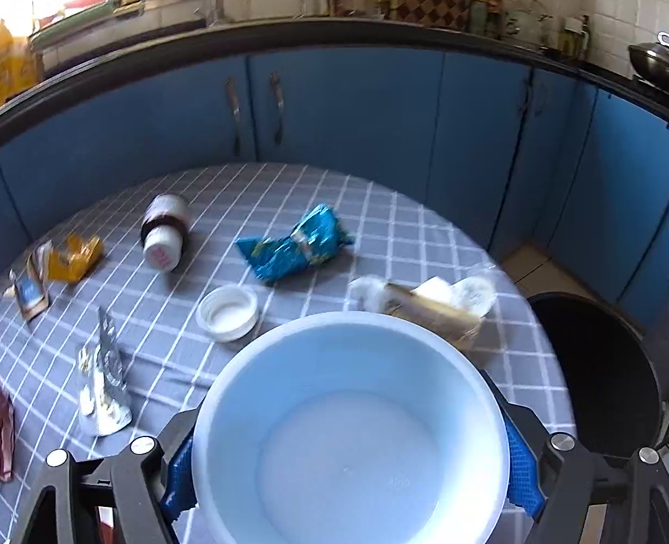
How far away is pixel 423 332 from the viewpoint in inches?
3.96

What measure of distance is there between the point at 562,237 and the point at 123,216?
1387mm

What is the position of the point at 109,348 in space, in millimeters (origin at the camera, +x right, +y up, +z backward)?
(-138, -45, -169)

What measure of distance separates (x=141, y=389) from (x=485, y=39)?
32.58 inches

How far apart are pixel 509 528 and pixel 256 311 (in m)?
0.196

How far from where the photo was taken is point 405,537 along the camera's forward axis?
80 mm

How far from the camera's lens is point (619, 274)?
90.1cm

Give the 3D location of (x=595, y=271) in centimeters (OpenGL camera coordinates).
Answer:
(99.3, 1.4, -99.9)

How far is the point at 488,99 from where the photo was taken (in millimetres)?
648

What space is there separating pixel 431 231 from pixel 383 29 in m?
0.395

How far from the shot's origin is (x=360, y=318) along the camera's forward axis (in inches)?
3.96

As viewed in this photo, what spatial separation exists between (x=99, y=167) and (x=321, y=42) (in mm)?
357

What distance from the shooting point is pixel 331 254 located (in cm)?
25.3

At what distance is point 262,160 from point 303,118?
9.1 centimetres

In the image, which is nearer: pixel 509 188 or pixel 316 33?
pixel 316 33

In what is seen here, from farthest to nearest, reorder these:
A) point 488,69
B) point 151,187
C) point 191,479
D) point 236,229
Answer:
point 488,69
point 151,187
point 236,229
point 191,479

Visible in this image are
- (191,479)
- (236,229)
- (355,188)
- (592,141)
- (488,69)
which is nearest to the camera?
(191,479)

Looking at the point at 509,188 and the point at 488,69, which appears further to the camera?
the point at 509,188

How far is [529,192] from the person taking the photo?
996 millimetres

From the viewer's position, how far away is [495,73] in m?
0.609

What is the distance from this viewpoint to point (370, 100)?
0.513 m

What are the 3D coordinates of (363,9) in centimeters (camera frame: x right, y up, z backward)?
(7.6, 80.9, -79.5)

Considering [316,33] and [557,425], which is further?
[316,33]
